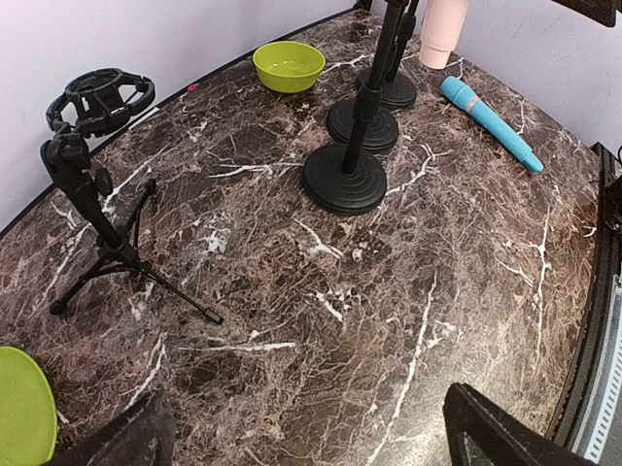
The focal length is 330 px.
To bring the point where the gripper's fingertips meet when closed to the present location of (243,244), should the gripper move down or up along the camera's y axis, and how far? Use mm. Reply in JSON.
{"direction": "up", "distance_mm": 43}

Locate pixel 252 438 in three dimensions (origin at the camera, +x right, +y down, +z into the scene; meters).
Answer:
(-0.047, 0.190, 0.268)

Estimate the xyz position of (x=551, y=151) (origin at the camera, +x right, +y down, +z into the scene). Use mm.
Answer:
(495, -164, 523)

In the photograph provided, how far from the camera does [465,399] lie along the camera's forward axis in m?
0.080

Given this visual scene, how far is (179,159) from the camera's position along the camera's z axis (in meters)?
0.418

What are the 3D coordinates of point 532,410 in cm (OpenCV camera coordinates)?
(27.1, 20.8, 29.2)

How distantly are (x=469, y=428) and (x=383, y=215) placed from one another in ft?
1.122

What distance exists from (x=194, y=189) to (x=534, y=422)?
1.655 ft

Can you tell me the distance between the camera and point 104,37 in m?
0.333

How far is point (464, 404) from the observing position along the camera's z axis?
0.080 m

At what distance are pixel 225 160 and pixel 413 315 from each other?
29.9 centimetres

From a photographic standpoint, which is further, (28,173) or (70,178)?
(28,173)

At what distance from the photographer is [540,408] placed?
292 millimetres

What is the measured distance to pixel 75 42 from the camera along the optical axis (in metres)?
0.303

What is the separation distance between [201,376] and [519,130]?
67.0cm

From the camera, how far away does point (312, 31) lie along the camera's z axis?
0.625m

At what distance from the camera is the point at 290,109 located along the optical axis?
484 millimetres

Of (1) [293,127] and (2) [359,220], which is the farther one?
(1) [293,127]

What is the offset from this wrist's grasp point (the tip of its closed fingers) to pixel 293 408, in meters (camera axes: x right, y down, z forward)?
(-0.011, 0.111, 0.195)

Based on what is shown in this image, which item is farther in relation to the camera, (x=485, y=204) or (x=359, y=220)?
(x=485, y=204)

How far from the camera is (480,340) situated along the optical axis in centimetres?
33.3

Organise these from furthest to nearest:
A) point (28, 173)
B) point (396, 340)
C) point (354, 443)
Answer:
point (28, 173)
point (396, 340)
point (354, 443)

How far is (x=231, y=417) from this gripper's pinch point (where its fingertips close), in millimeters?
229

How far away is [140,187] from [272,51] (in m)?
0.310

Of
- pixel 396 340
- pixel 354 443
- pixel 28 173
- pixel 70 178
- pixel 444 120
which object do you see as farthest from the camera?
pixel 444 120

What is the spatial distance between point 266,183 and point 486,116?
15.84 inches

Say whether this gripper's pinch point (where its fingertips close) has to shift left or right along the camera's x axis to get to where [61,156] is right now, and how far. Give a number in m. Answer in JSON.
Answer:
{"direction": "left", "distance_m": 0.158}
